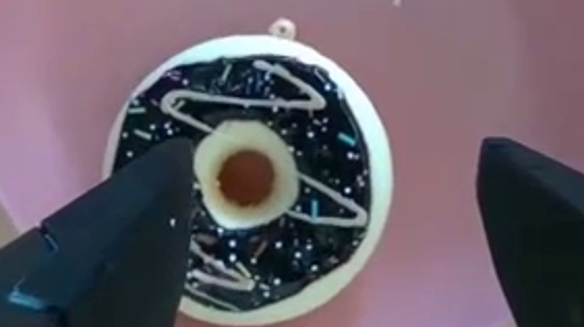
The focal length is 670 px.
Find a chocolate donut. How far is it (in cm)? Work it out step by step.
Position in the image: (251, 189)
Opposite edges: (191, 50), (327, 301)
Apparent size = √((327 - 191)² + (301 - 50)²) = 285 px
Actual size ≈ 8.1 cm
Distance from the camera = focal length · actual size / apparent size = 670 · 8.1 / 285 = 19.0 cm
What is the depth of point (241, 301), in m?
0.189
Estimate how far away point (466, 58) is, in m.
0.204
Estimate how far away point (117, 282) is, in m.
0.068
